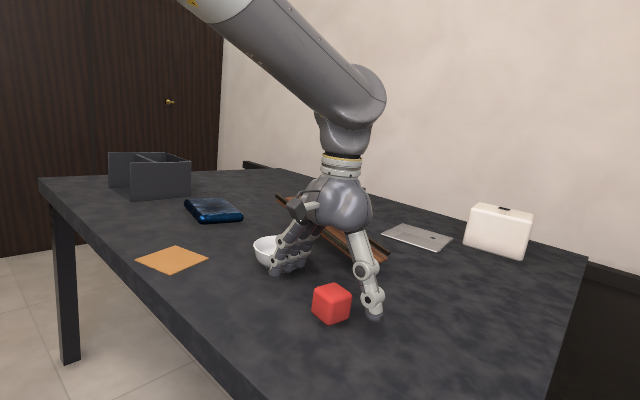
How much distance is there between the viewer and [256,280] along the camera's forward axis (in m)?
0.651

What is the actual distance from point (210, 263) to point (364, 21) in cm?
163.3

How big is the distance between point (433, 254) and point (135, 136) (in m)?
2.241

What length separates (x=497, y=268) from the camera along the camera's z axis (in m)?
0.866

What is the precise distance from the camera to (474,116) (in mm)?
1501

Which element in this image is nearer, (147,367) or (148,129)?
(147,367)

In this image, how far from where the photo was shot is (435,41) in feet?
5.187

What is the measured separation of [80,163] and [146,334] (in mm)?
1300

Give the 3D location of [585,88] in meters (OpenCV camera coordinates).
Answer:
(0.974, -0.409, 1.240)

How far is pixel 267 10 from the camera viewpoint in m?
0.339

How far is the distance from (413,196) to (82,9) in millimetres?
2180

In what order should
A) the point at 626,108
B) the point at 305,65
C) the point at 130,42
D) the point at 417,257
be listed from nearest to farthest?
the point at 305,65 → the point at 417,257 → the point at 626,108 → the point at 130,42

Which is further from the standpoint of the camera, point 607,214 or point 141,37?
point 141,37

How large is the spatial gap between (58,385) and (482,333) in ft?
4.689

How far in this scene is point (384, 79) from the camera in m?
1.775

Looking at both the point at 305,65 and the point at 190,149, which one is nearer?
the point at 305,65

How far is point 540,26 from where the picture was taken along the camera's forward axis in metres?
1.311

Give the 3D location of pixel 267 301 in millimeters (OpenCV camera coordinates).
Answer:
(-91, 175, 584)

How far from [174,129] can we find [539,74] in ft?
7.594

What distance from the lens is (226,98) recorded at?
2.720 meters

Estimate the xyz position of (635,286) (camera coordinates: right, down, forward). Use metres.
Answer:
(0.997, 0.273, 1.069)

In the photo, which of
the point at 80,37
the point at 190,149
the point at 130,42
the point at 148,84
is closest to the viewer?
the point at 80,37

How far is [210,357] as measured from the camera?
469mm
